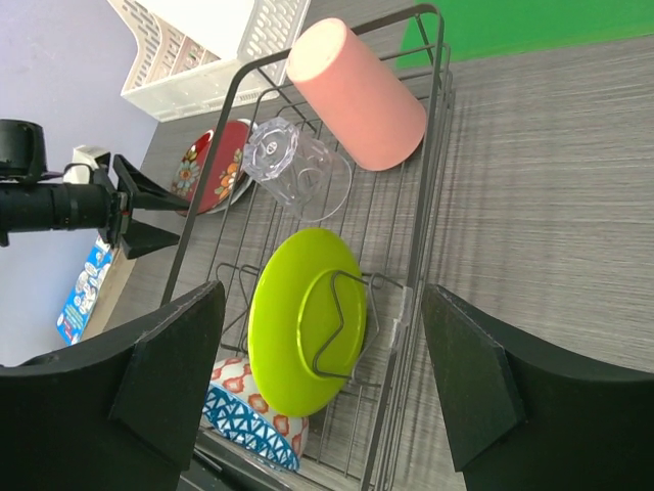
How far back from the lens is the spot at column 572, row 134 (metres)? 0.332 m
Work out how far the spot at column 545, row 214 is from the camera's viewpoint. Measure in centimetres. 32.4 cm
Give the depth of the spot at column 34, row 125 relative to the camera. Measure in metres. 0.435 m
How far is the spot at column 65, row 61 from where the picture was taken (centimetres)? 67.6 cm
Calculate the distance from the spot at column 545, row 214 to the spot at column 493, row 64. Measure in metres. 0.172 m
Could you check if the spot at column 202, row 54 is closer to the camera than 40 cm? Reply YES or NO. NO
